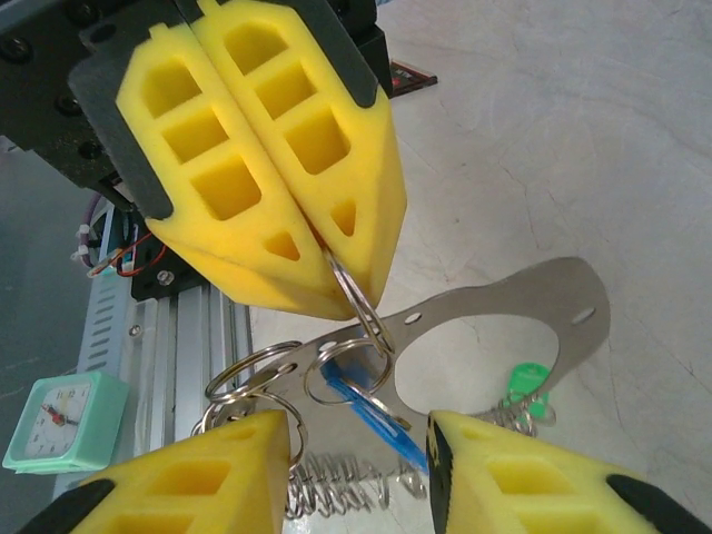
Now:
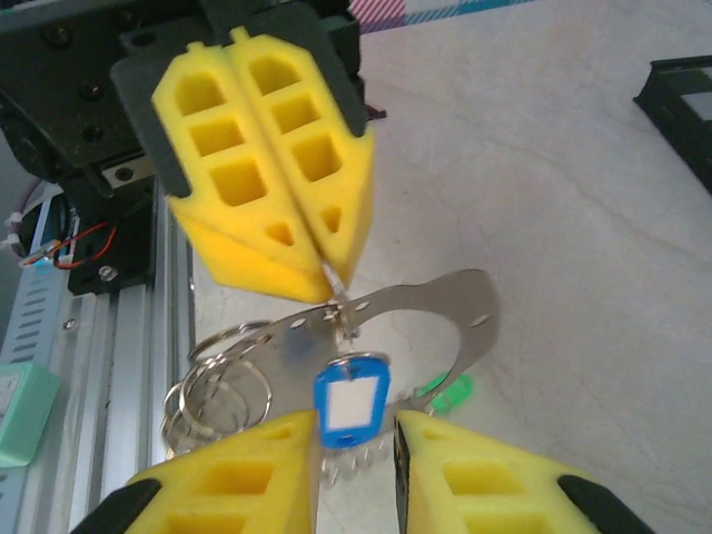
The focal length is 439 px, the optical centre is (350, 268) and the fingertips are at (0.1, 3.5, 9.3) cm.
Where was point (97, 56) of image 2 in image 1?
[64, 63]
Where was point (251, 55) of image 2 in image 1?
[225, 26]
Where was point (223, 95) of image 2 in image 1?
[196, 83]
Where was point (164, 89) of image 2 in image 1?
[128, 89]
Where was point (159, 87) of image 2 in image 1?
[122, 87]
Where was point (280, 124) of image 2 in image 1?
[270, 107]
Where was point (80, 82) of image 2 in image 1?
[55, 97]
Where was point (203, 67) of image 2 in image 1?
[169, 53]
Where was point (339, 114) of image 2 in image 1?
[338, 81]
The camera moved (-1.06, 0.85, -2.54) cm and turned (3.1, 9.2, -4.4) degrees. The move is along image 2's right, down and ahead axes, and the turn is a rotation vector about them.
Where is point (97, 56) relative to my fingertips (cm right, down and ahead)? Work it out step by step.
In image 1: (64, 63)
Lens distortion: small
Without the rotation = (64, 63) rotated by (-3.1, -9.2, 4.4) degrees = (-21, 42)
Disparity in x = -21 - 97 = -118 px
Pixels from centre = -21 - 350 = -371 px
Depth = (focal length × move right - pixels from centre × move ahead) / disparity = (439 × (-1.06) - (-371) × (-2.54)) / (-118) = (-465.34 - 942.34) / (-118) = -1407.68 / (-118) = 11.9 cm
Right of the camera ≈ -7.0 cm
Down from the camera ≈ -5.8 cm
From the fingertips = (right, down, depth) - fingertips = (-7.0, -5.8, 11.9) - (0.1, 3.5, 9.3) = (-7.1, -9.3, 2.6) cm
Would the fingertips close on that exact spot? no
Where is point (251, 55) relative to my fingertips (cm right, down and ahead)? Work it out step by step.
In image 1: (225, 26)
Lens distortion: small
Without the rotation = (225, 26) rotated by (-3.1, -9.2, 4.4) degrees = (169, 32)
Disparity in x = 169 - 251 = -82 px
Pixels from centre = 169 - 350 = -181 px
Depth = (focal length × move right - pixels from centre × move ahead) / disparity = (439 × (-1.06) - (-181) × (-2.54)) / (-82) = (-465.34 - 459.74) / (-82) = -925.08 / (-82) = 11.3 cm
Right of the camera = (x - centre x) × depth / focal length = (251 - 350) × 11.3 / 439 = -2.5 cm
Down from the camera = (y - centre y) × depth / focal length = (55 - 268) × 11.3 / 439 = -5.5 cm
From the fingertips = (right, down, depth) - fingertips = (-2.5, -5.5, 11.3) - (0.1, 3.5, 9.3) = (-2.6, -9.0, 2.0) cm
Would the fingertips close on that exact spot? no
